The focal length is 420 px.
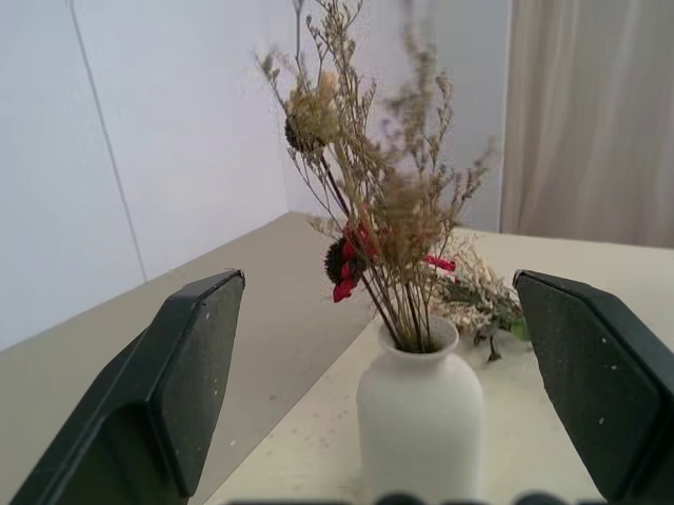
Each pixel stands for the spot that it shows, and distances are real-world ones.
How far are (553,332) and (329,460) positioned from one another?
0.952ft

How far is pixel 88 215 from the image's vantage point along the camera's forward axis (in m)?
0.565

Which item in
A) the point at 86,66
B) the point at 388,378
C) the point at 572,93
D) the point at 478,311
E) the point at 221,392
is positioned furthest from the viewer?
the point at 572,93

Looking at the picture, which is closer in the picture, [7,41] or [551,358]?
[551,358]

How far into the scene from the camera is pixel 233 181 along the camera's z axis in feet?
2.639

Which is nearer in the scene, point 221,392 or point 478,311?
point 221,392

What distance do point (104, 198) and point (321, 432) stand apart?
454 millimetres

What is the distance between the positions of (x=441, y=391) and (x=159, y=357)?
0.190 m

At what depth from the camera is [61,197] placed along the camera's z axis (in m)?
0.530

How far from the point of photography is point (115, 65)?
22.44 inches

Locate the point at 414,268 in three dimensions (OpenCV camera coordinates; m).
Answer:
(0.037, 0.006, 0.206)

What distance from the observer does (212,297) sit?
0.082 meters

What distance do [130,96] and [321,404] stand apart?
514 mm

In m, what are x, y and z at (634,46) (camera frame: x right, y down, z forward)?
(0.886, -0.634, 1.236)

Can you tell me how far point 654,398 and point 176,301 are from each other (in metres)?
0.080

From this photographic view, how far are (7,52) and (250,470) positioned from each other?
1.719ft

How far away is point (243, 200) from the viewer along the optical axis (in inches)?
33.04

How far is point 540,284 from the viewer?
0.092 metres

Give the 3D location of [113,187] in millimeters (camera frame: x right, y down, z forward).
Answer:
(-326, -99, 590)

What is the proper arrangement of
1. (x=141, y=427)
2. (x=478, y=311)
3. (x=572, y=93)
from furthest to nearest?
(x=572, y=93) → (x=478, y=311) → (x=141, y=427)

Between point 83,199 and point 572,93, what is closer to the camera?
point 83,199

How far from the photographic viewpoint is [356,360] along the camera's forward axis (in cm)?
45.1

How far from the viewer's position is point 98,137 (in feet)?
1.844
